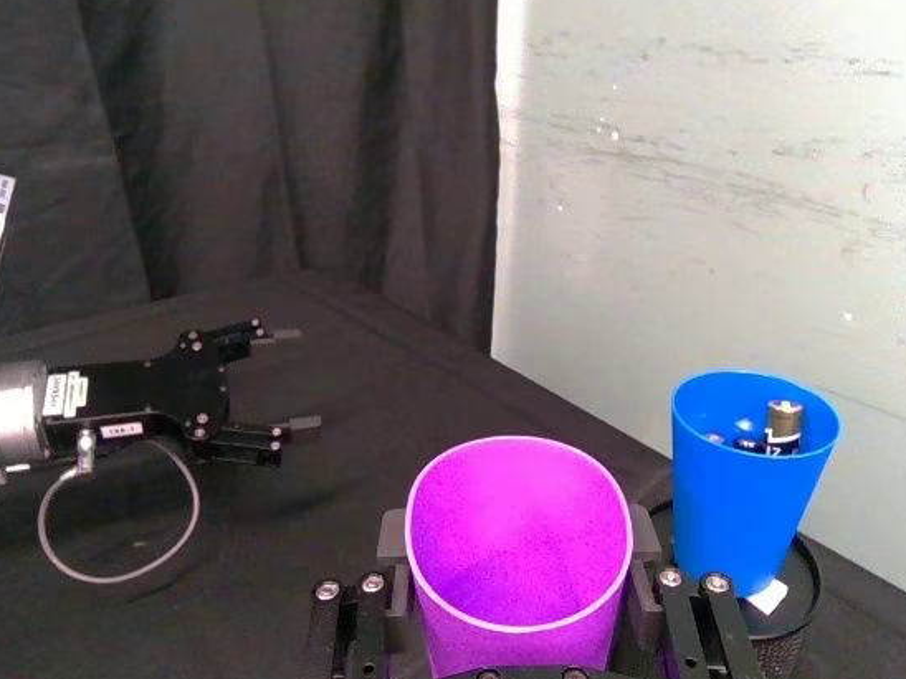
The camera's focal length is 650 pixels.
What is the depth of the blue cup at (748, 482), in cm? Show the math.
Physical span ≈ 5.3 cm
Endpoints: (673, 450), (806, 508)
Span in pixels = sqrt((806 - 673)^2 + (508 - 450)^2) = 145 px
Depth = focal length * physical span / span in pixels = 650 * 5.3 / 145 = 23.8 cm
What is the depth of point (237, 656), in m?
0.36
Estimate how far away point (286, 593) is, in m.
0.40
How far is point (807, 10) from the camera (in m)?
0.62
